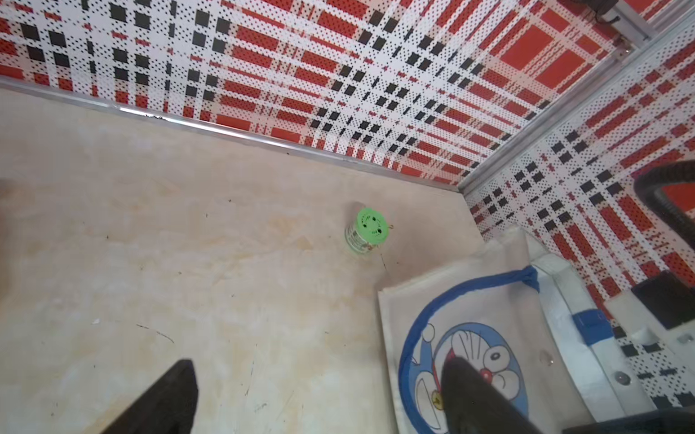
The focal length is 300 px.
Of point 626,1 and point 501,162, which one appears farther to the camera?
point 501,162

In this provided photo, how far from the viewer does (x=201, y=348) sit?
37.2 cm

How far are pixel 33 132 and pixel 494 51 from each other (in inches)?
30.98

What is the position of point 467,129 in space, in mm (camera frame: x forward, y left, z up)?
(772, -290, 205)

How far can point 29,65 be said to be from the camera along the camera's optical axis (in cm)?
41.8

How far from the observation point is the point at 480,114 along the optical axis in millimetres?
733

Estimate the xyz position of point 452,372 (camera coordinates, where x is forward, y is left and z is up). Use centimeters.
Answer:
(9.1, -2.9, -4.1)

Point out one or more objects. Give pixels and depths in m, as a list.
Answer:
- green-lidded jar (366, 232): 0.557 m

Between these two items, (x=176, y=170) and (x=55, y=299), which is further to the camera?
(x=176, y=170)

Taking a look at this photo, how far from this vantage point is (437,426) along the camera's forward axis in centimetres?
36.7

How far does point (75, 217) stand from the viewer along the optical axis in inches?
14.41

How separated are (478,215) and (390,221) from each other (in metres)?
0.365

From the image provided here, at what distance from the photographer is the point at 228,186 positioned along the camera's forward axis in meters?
0.514

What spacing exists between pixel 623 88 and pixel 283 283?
761 mm

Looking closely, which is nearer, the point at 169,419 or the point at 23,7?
the point at 169,419

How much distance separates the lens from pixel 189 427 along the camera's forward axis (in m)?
0.087

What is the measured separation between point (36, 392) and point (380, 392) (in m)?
0.414

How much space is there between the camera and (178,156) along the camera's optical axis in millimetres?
491
